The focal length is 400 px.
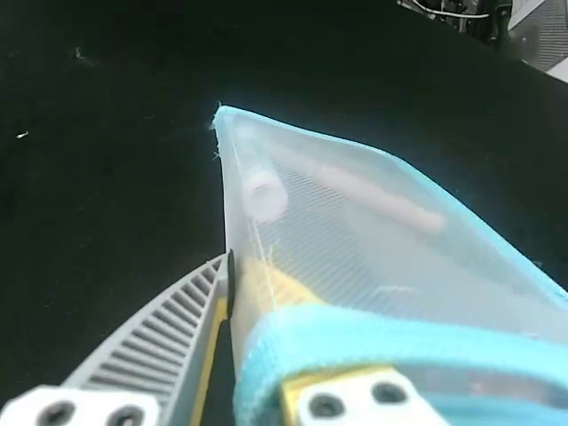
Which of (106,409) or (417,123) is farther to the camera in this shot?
(417,123)

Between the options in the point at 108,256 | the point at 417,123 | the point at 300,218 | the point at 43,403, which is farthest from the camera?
the point at 417,123

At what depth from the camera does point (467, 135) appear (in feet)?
1.290

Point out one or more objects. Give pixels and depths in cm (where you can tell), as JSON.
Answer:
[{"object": "short white cylinder", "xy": [264, 190], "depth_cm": 20.3}, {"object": "bright blue zip band", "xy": [355, 341]}, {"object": "pale stick", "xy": [373, 200], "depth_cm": 22.5}]

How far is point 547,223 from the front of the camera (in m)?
0.357

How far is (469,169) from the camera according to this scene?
374 mm

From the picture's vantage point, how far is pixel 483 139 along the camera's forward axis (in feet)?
1.291

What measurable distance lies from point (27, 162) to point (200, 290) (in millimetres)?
253

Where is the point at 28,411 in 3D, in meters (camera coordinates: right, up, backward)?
(-0.045, -0.035, -0.070)

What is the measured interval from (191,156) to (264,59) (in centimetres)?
13.8

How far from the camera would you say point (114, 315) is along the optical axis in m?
0.263

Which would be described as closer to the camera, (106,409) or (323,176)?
(106,409)

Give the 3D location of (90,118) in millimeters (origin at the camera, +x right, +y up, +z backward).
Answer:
(-159, 77, -332)

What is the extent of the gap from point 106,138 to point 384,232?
23.9cm

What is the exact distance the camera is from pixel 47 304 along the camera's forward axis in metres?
0.260

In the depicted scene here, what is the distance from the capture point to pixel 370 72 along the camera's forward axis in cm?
41.3

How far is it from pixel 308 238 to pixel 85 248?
17.8 centimetres

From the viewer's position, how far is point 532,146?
39.9 centimetres
